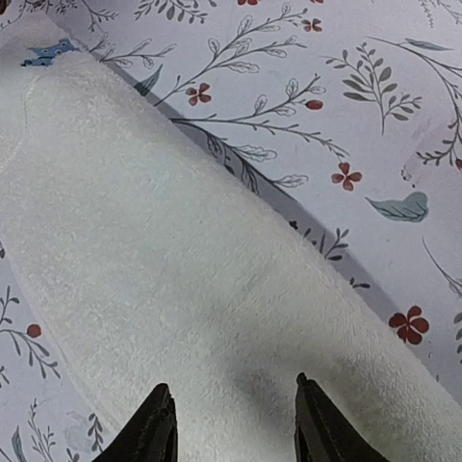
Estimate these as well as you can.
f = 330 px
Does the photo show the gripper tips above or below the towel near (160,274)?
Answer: Below
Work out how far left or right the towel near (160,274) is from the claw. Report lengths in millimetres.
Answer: left by 32
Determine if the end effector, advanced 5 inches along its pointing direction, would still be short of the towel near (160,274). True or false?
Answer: False
